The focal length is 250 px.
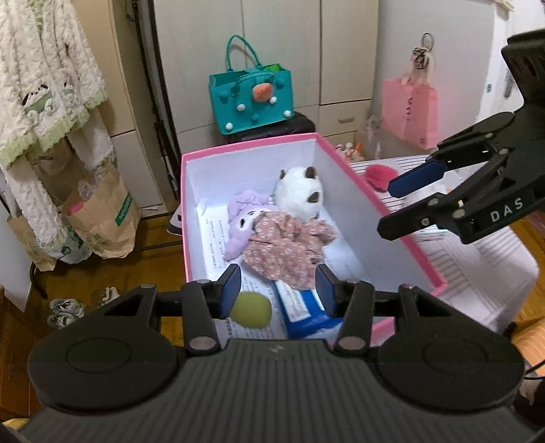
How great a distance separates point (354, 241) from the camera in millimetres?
328

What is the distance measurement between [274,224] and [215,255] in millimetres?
106

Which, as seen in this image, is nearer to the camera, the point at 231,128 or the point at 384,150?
the point at 231,128

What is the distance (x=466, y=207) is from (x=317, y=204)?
256mm

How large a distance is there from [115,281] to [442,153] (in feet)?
4.263

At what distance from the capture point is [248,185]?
39.4 centimetres

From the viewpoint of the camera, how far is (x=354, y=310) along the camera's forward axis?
0.258 feet

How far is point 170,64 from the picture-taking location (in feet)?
2.592

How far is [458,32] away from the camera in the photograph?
0.585 meters

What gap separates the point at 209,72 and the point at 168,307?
100.2cm

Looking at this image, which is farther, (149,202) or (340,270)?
(149,202)

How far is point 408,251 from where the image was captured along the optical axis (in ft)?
0.727

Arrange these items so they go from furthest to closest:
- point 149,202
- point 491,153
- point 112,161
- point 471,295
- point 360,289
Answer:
point 149,202
point 112,161
point 471,295
point 491,153
point 360,289

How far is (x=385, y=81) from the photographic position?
997 mm

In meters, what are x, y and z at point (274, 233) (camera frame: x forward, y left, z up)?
(0.284, 0.001, -0.026)

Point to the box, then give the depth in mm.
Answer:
(363, 227), 299 mm

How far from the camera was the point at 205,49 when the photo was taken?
0.808 m

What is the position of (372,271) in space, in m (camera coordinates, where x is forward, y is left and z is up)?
(0.296, -0.120, -0.076)
